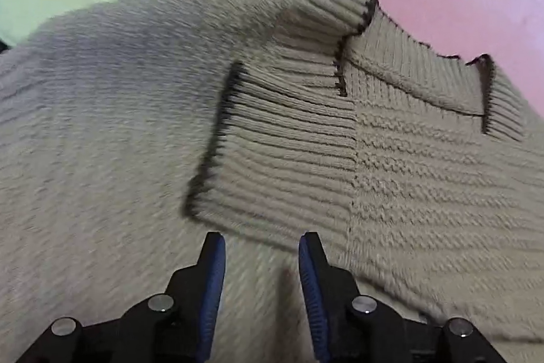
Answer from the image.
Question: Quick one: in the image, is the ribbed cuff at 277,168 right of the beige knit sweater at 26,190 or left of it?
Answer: right

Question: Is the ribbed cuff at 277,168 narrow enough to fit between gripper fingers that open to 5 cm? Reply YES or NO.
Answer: NO.

